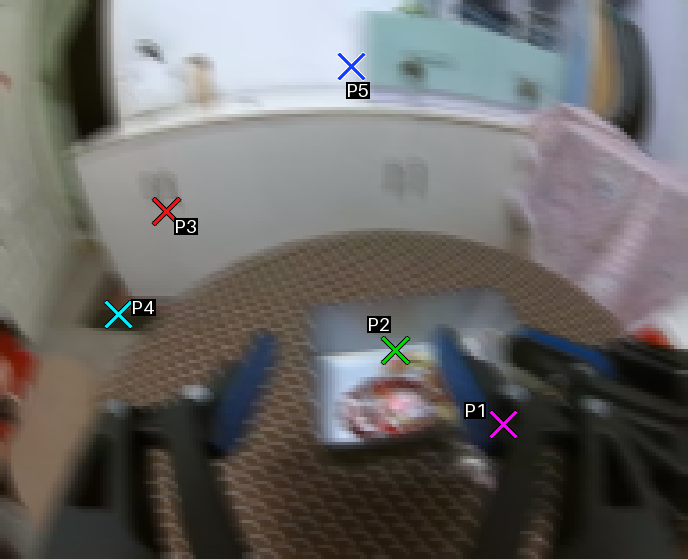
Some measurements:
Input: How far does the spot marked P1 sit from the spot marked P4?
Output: 154.1 cm
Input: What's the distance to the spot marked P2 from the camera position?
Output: 24.1 cm
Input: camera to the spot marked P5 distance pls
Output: 95.8 cm
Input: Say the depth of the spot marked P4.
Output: 112.4 cm
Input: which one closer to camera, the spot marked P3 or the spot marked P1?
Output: the spot marked P1
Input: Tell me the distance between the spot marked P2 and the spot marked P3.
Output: 89.9 cm
